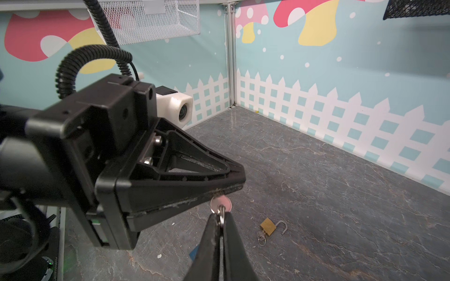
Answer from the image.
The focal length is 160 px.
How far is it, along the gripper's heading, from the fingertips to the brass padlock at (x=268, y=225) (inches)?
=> 5.9 inches
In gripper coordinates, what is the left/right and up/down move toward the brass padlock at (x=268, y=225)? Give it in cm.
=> Right by 10.0 centimetres, down by 21.8 centimetres
